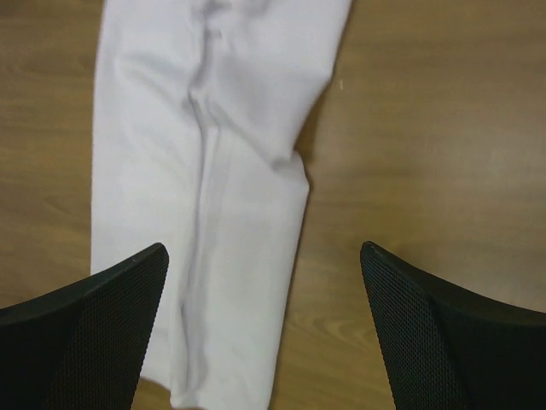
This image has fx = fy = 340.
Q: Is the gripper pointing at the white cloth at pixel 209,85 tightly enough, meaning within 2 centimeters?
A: no
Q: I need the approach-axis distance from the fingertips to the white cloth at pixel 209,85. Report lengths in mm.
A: 182 millimeters
